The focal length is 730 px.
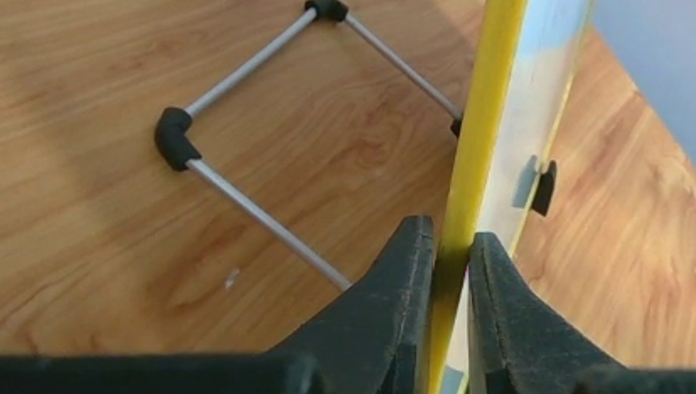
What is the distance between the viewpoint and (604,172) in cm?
52.0

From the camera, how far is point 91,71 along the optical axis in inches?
10.76

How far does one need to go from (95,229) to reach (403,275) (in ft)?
0.525

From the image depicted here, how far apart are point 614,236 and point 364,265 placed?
0.793 ft

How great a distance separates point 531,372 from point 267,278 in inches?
8.29

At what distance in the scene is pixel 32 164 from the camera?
0.243m

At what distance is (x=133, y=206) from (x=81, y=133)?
3.0cm

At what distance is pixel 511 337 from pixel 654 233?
0.493 metres

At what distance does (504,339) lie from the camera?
8.7 cm

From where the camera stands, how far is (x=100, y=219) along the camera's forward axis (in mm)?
248

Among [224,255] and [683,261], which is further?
[683,261]

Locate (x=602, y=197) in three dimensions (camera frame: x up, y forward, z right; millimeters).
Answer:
(-1, 501, 182)

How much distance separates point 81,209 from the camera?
9.69 inches

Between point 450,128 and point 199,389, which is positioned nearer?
point 199,389

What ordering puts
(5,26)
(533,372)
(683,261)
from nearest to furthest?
(533,372)
(5,26)
(683,261)

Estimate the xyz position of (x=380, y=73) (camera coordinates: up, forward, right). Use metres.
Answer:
(0.067, 0.391, 0.018)

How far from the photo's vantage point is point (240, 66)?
324mm

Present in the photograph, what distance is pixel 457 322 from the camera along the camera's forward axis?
0.459ft

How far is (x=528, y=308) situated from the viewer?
0.097m

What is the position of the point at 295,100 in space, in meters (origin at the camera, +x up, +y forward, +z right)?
(0.045, 0.337, -0.022)

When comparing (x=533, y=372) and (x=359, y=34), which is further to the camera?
(x=359, y=34)

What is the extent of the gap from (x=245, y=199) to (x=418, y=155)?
120 mm

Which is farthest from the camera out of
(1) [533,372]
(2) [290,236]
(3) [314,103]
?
(3) [314,103]
